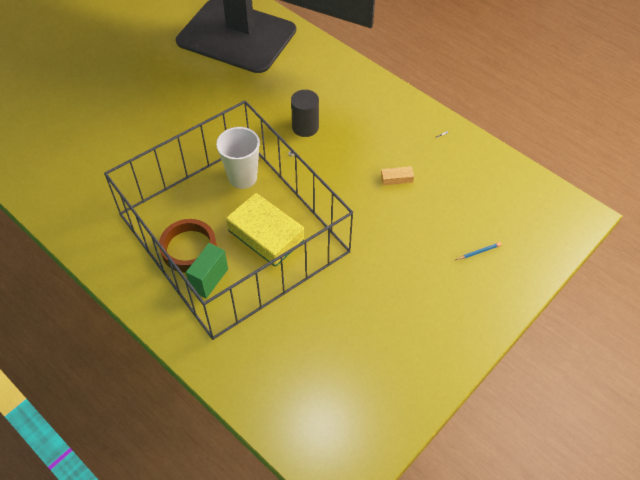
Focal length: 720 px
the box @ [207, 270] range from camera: 1.14 m
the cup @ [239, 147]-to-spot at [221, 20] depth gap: 0.26 m
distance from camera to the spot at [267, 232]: 1.21 m
